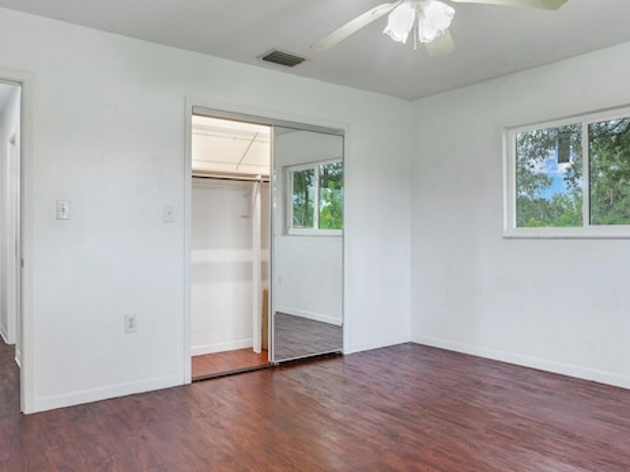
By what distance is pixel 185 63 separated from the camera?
356 cm

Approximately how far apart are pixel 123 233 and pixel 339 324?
2131mm

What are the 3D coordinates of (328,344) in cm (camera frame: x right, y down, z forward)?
(12, 100, 448)

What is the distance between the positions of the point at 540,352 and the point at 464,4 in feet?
8.95

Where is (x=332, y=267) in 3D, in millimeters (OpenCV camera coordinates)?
(162, 288, 4483)

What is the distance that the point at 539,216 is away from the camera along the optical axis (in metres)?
4.07

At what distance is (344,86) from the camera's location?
14.7 ft

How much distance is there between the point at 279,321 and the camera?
413cm

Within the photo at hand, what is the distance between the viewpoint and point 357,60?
149 inches

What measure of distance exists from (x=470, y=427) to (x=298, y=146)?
2582mm

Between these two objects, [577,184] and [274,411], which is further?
[577,184]

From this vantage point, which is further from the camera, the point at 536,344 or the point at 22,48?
the point at 536,344

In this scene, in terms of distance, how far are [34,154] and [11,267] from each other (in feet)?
8.01

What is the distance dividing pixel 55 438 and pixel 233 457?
102 cm

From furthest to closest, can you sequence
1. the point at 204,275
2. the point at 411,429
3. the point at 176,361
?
1. the point at 204,275
2. the point at 176,361
3. the point at 411,429

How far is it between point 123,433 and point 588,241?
136 inches

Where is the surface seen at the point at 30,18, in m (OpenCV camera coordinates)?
(-1.75, -1.34, 2.95)

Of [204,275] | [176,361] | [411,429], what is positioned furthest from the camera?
[204,275]

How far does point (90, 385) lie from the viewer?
10.4 ft

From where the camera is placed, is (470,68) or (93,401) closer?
(93,401)

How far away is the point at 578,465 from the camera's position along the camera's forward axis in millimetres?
2356

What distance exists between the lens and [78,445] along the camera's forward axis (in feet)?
8.30

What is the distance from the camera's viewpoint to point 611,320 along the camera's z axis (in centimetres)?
356
